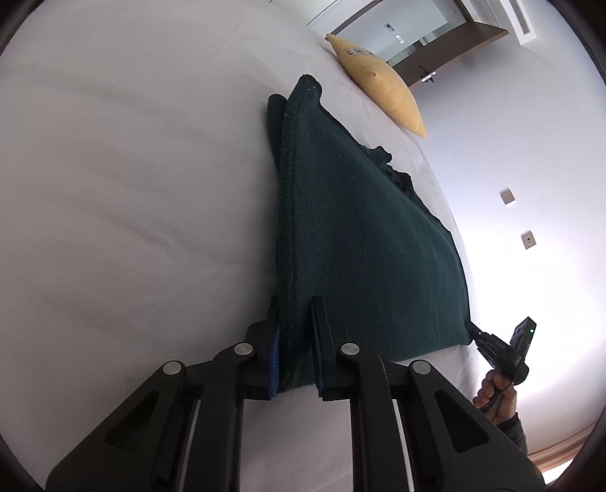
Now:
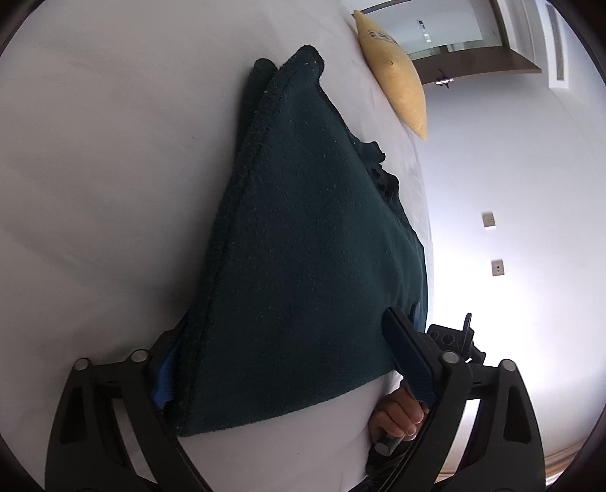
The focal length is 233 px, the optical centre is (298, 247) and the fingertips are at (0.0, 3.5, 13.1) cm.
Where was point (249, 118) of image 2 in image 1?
[279, 135]
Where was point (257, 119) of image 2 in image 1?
[286, 133]
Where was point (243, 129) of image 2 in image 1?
[277, 143]
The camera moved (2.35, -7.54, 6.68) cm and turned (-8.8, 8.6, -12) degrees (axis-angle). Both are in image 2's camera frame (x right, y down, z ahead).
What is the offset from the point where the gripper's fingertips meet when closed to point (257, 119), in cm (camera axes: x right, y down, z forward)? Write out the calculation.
Same point in image 1: (286, 133)
Lens distortion: too large to triangulate
Depth ≈ 12.7 cm
Right of the camera ≈ -2.5 cm
Down from the camera ≈ -7.9 cm
From the fingertips = (right, down, depth) − fingertips = (-2.5, -7.9, 12.7) − (0.0, 3.5, 13.1) = (-2.5, -11.4, -0.4) cm
If I closed now, would that point be between the fingertips? no
